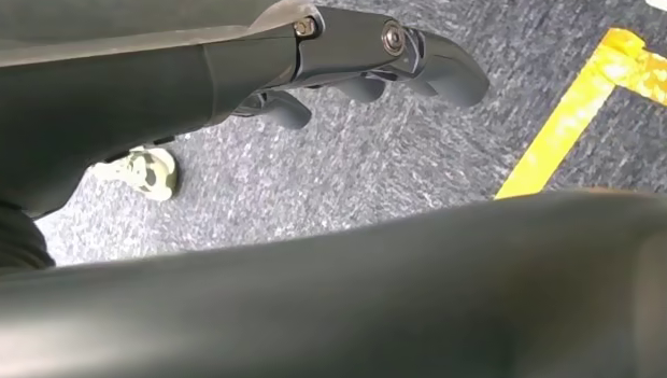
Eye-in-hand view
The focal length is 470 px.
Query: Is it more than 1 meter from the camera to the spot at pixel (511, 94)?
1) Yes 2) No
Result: 2
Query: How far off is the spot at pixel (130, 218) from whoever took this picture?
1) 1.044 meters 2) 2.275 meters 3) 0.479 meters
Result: 1
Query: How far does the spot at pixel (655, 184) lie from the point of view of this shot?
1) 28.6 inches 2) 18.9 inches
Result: 2
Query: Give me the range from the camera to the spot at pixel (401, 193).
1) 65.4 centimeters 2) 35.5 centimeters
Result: 1
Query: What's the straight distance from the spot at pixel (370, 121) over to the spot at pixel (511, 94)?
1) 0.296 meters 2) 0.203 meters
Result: 2
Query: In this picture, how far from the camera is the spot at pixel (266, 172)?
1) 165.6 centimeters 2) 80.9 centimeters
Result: 2
